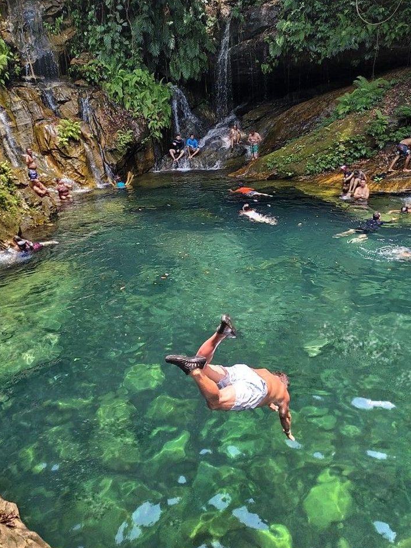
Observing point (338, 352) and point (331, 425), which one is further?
point (338, 352)

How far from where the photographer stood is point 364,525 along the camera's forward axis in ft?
10.7

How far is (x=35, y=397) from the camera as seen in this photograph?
487 cm

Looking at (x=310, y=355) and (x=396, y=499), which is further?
(x=310, y=355)

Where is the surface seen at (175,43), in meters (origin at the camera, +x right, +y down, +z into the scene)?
(-1.45, -11.20, 19.24)

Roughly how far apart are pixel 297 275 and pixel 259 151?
12081 mm

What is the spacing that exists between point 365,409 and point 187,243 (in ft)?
19.8

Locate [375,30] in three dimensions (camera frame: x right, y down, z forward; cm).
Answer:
(688, -986, 1596)

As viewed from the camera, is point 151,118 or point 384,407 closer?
point 384,407

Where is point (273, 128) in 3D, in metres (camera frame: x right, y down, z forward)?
(3.19, -6.77, 18.55)

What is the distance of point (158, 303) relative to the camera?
6901mm

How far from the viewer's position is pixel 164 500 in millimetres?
3587

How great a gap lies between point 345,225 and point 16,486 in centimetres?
885

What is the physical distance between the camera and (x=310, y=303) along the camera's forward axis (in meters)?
6.63

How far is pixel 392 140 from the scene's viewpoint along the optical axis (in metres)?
14.3

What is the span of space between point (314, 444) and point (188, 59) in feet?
63.9

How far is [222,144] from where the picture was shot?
63.4 feet

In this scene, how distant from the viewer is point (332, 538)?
321 centimetres

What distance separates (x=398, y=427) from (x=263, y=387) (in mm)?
1465

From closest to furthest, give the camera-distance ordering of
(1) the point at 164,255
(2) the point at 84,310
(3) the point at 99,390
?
(3) the point at 99,390 → (2) the point at 84,310 → (1) the point at 164,255

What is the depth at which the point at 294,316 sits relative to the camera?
20.7 ft

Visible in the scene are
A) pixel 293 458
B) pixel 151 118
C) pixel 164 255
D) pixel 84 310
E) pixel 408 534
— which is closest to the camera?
pixel 408 534

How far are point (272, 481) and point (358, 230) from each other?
7.34m
